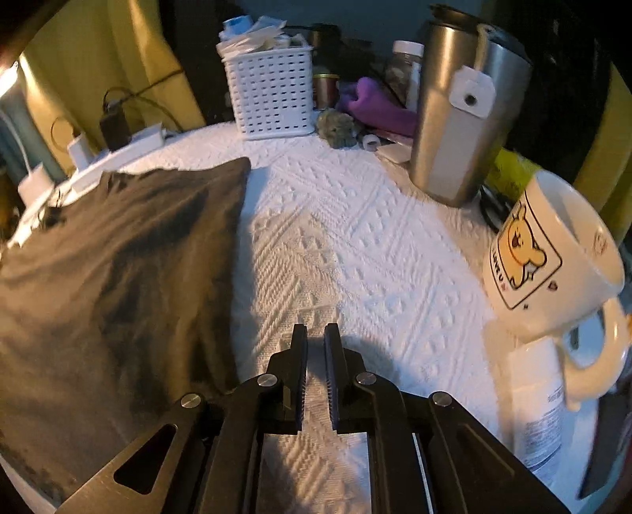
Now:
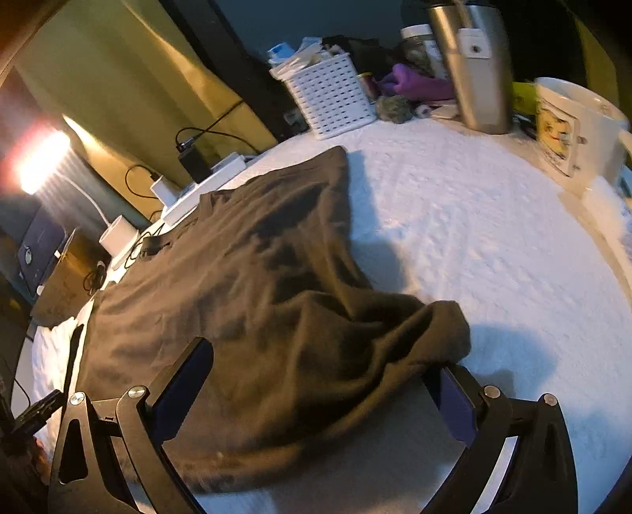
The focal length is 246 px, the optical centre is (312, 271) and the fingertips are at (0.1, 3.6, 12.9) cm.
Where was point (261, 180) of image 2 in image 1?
[154, 179]
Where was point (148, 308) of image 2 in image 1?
[27, 301]
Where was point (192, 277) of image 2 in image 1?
[59, 288]
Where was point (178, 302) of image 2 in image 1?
[42, 315]
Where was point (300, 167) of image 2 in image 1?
[195, 175]
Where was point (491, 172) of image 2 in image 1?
[409, 265]
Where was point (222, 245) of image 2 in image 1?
[88, 257]
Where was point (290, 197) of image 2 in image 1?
[159, 220]
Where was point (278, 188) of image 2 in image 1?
[161, 197]
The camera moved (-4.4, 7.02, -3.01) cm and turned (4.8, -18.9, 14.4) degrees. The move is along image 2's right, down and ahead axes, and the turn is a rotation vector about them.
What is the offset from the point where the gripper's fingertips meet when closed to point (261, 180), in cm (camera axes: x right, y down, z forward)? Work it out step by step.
In image 1: (154, 179)
Lens distortion: large, but it mostly cancels out here
Corrected for the turn = (154, 179) rotated by (-4.8, 18.9, -14.4) degrees = (241, 239)
Shift in y = 239 - 180 = 59 px
Pixels from centre = 239 - 271 = -32 px
Depth = (focal length * move down - pixels from centre * move ahead) / shift = (246 * 7.02 - (-32) * (-3.01)) / 59 = (1726.92 - 96.32) / 59 = 1630.6 / 59 = 27.6 cm
Right of the camera ~ -6.2 cm
Down from the camera ~ -10.8 cm
From the fingertips = (right, down, depth) - fingertips = (-6.2, -10.8, 27.6) - (0.1, 3.6, 12.9) = (-6.3, -14.4, 14.7) cm
Between the fingers? no
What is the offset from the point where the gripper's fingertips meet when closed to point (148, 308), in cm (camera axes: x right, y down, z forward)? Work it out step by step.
In image 1: (27, 301)
Lens distortion: too large to triangulate
Depth by eye ~ 22.6 cm
Right of the camera ~ -18.3 cm
Down from the camera ~ 4.1 cm
From the fingertips = (right, down, depth) - fingertips = (-18.3, 4.1, 22.6) - (0.1, 3.6, 12.9) = (-18.4, 0.5, 9.7) cm
Between the fingers? no
